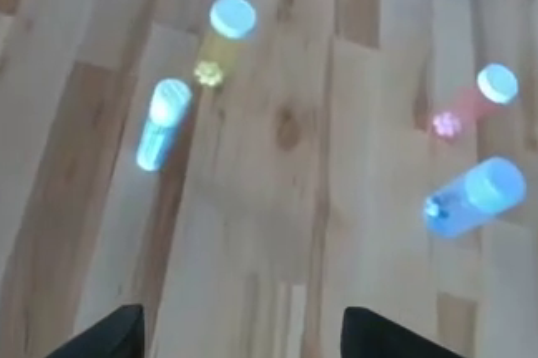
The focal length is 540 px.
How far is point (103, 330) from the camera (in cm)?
9.2
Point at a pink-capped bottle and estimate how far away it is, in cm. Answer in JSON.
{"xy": [490, 93], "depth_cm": 35.4}
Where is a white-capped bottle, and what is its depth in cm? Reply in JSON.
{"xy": [484, 193], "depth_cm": 32.8}
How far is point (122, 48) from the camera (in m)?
0.36
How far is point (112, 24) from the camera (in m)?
0.37
